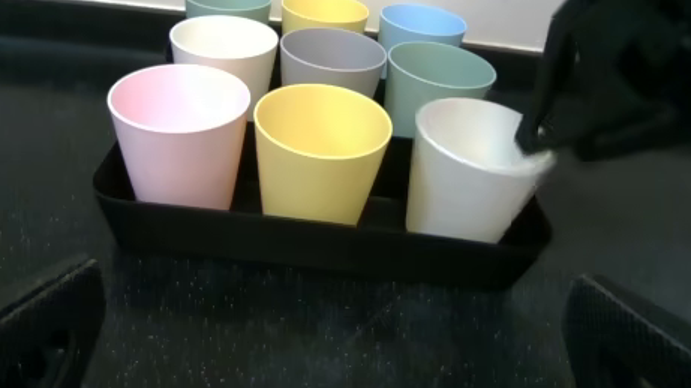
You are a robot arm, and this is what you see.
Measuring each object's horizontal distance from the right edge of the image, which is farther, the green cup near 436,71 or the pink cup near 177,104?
the pink cup
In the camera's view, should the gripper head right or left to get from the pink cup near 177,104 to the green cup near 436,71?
right
